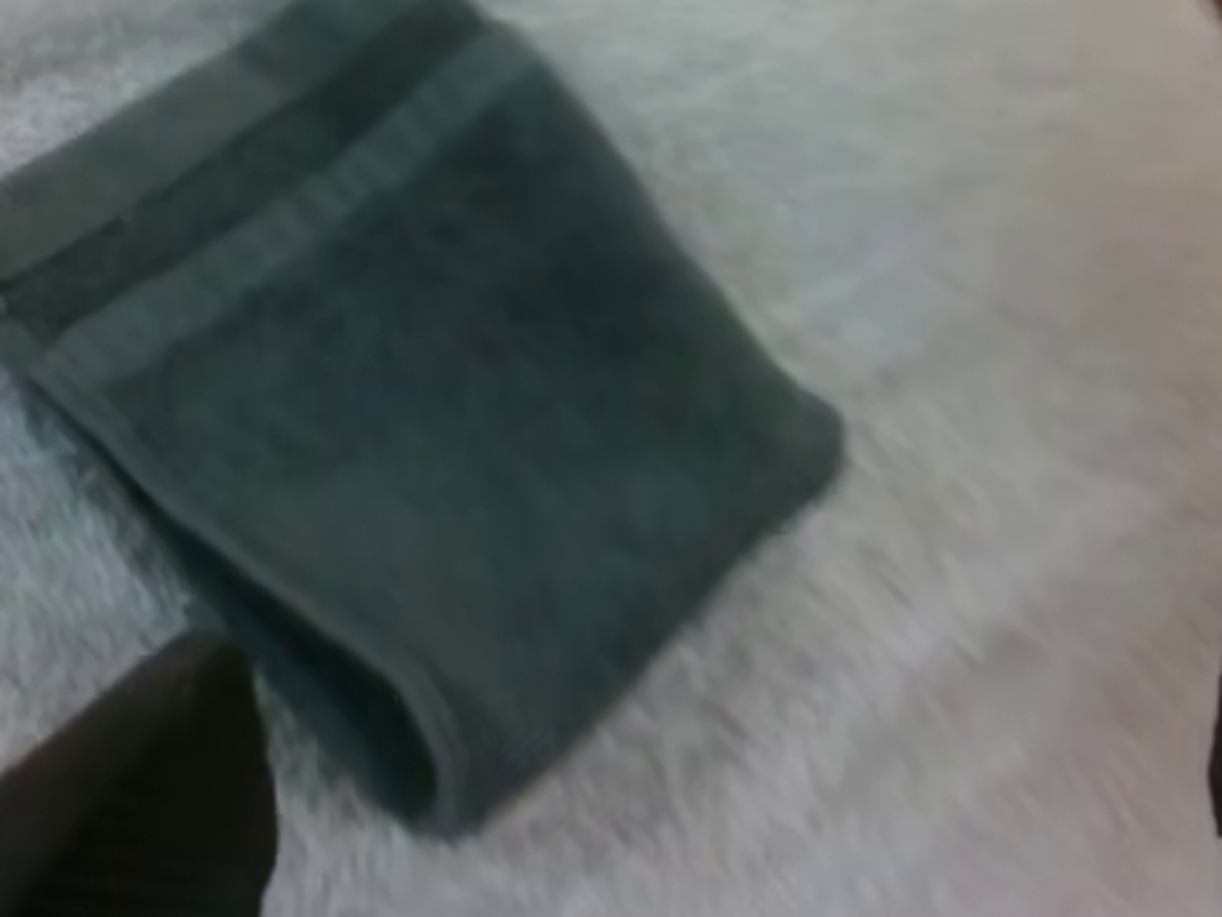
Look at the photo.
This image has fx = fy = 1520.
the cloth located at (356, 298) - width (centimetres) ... 16
